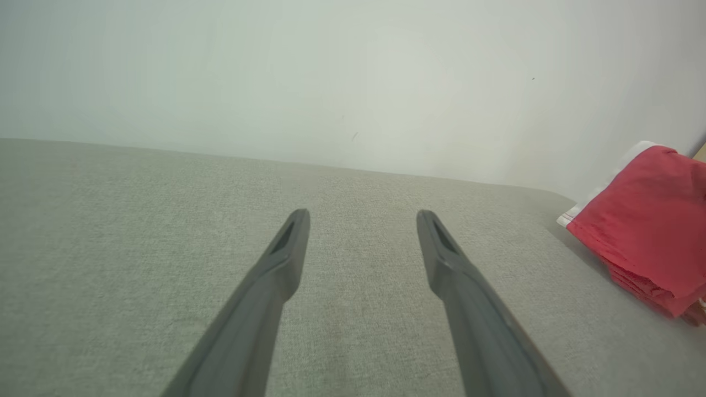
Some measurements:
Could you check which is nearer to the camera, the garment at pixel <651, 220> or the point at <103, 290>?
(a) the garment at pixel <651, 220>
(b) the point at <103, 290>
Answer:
b
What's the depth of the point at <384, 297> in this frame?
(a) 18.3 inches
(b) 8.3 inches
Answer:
b
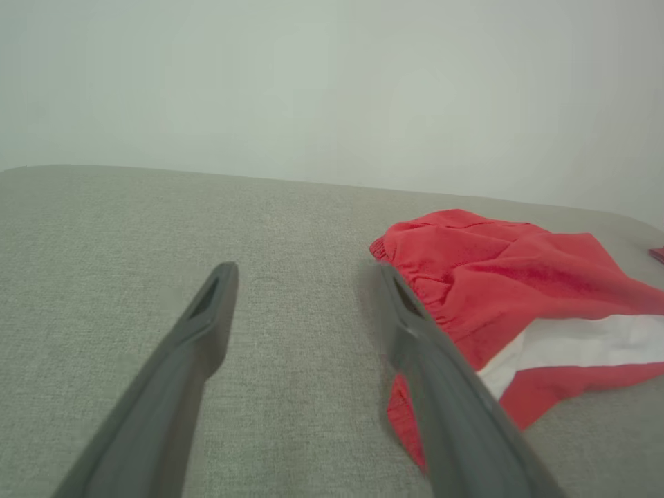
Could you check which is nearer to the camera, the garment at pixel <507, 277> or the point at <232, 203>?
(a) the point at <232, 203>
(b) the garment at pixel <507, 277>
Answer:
b
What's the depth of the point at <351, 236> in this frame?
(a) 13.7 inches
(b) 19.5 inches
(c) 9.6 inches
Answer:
a
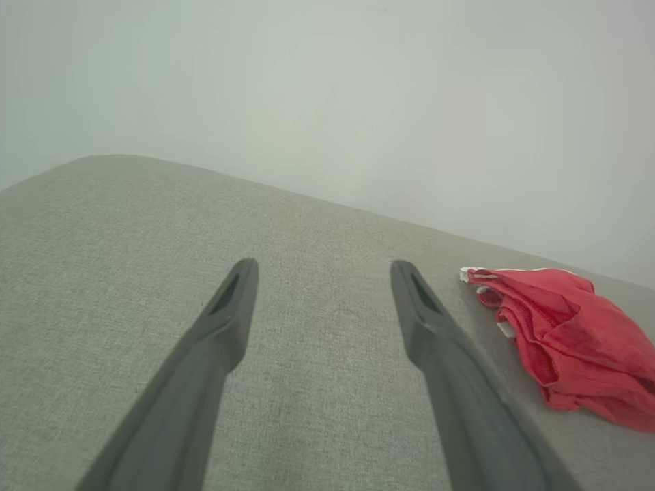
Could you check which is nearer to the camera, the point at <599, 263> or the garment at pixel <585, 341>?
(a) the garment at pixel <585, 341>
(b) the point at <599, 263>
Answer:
a
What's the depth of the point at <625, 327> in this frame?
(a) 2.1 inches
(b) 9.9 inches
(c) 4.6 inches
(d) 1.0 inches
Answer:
b
